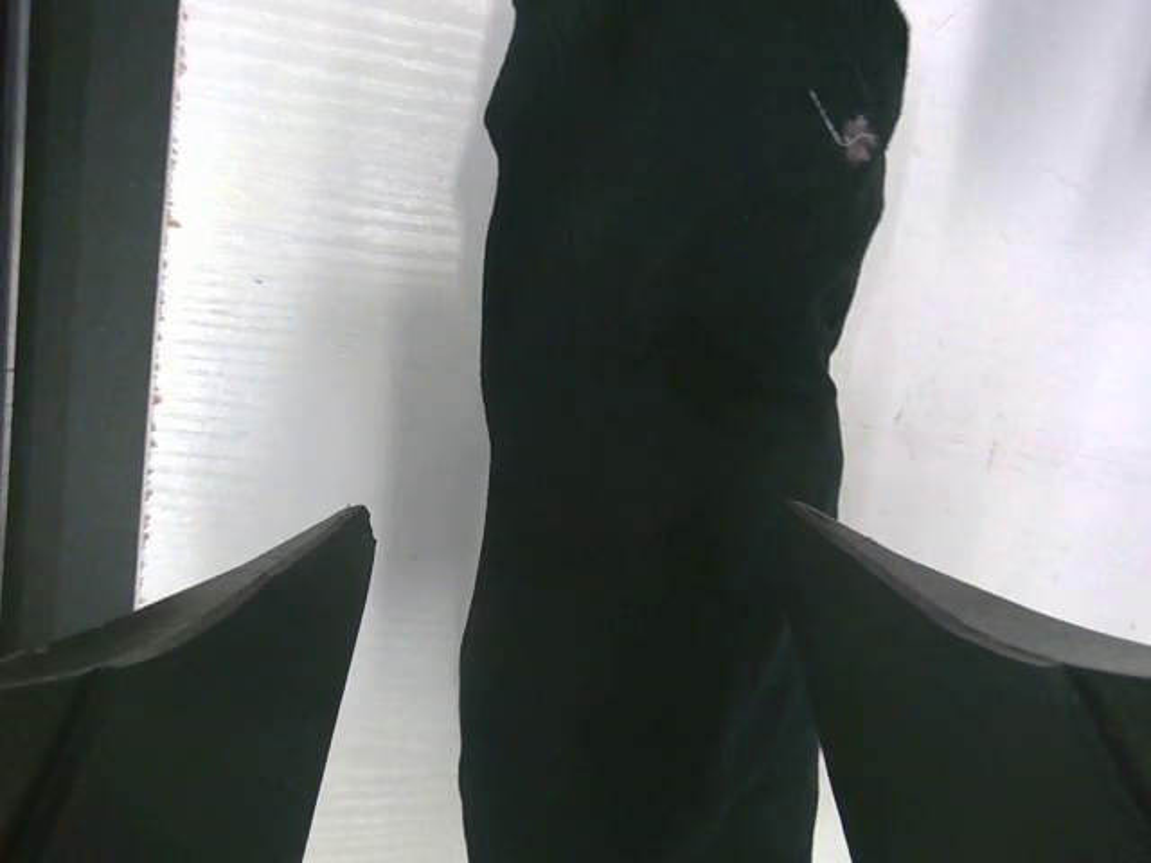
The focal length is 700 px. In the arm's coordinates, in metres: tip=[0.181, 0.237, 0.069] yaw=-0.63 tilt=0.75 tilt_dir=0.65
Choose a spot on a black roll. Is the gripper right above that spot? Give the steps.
Black roll: pixel (666, 360)
Where the gripper would land: (552, 503)
Error right in the image ≈ 0.027 m
Error up in the image ≈ 0.033 m
Image right, in the arm's axes = (cos(yaw), sin(yaw)) = (cos(-0.63), sin(-0.63)) = (0.808, -0.589)
Image up, in the arm's axes = (-sin(yaw), cos(yaw)) = (0.589, 0.808)
Move = error right · image right + error up · image up = 0.027 · (0.808, -0.589) + 0.033 · (0.589, 0.808) = (0.041, 0.011) m
New position = tip + move = (0.181, 0.237) + (0.041, 0.011) = (0.222, 0.248) m
Distance to move = √(0.041² + 0.011²) = 0.042 m
Lined up (within 0.02 m)? 0.042 ≥ 0.02, so no
